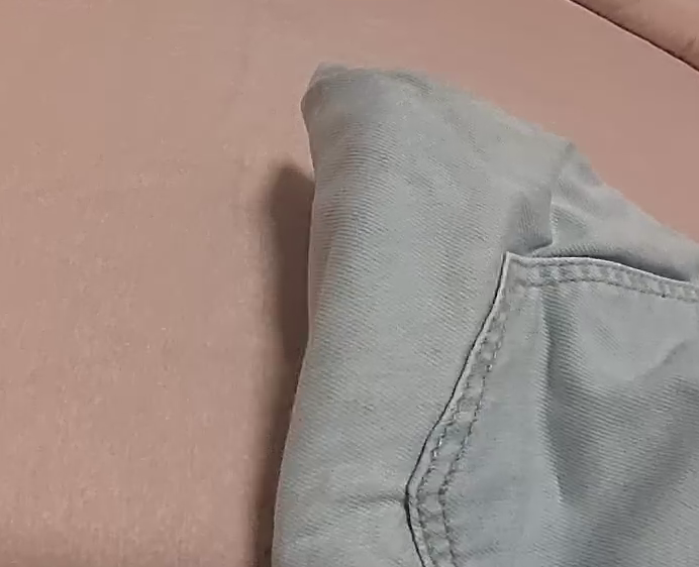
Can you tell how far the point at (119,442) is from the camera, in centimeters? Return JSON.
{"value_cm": 12.8}
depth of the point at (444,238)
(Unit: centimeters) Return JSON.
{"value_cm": 13.8}
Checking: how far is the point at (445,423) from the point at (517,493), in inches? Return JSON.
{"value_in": 0.8}
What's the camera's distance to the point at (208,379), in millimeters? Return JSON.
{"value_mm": 147}
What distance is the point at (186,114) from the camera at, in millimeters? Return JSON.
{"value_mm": 220}
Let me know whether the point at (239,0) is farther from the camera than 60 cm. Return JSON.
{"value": false}
